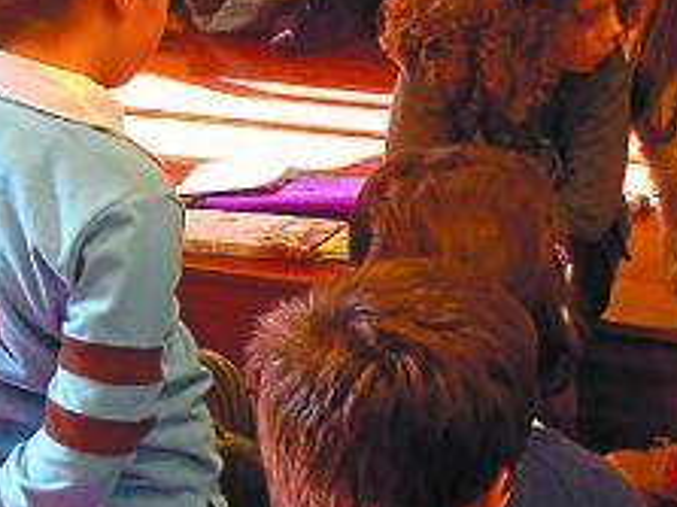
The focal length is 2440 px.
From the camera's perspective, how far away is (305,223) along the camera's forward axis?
333 cm

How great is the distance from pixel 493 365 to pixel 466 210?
0.64 metres

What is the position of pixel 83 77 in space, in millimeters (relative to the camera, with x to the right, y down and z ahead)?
(-193, -133, 1841)

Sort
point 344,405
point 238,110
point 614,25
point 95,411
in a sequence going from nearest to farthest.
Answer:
1. point 344,405
2. point 95,411
3. point 614,25
4. point 238,110

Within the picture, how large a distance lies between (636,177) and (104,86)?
6.87 ft

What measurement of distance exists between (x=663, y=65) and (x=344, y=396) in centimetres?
168

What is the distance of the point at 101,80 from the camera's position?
1873mm

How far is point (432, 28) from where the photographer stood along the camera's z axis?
2718 mm

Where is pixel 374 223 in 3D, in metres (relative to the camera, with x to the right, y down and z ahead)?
(0.03, -0.03, 2.02)

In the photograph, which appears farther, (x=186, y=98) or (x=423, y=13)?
(x=186, y=98)

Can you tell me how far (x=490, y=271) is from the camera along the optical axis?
76.0 inches

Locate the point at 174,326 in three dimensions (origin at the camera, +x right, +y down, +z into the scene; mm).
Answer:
(-127, 56, 1886)

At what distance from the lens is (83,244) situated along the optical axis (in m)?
1.76

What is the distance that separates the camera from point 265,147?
4.00 m

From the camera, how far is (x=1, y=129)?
181 centimetres

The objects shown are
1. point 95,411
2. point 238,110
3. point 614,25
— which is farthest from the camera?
point 238,110

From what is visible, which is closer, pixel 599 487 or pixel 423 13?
pixel 599 487

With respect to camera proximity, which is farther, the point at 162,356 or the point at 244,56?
the point at 244,56

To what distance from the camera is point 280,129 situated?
416cm

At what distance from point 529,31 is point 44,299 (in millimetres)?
1013

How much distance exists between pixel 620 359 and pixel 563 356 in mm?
1109

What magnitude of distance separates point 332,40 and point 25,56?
3.16 metres

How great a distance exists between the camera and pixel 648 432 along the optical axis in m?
3.09
